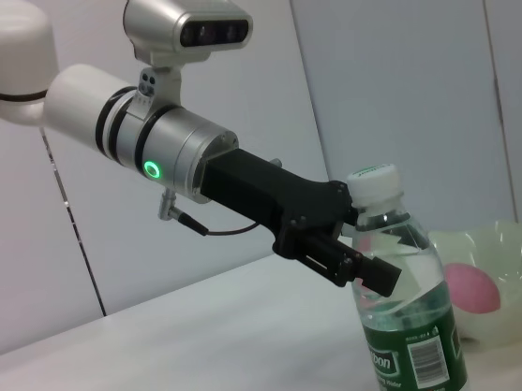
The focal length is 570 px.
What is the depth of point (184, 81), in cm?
84.3
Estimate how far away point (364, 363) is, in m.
0.489
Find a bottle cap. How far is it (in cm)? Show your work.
Pixel: (373, 184)
Edge pixels: (349, 191), (399, 178)
Size in pixels = sqrt((399 - 349)^2 + (191 - 178)^2) = 52 px
Real size ≈ 3.1 cm
Depth = focal length * real size / size in pixels = 570 * 3.1 / 52 = 34.0 cm
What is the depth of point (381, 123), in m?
0.795
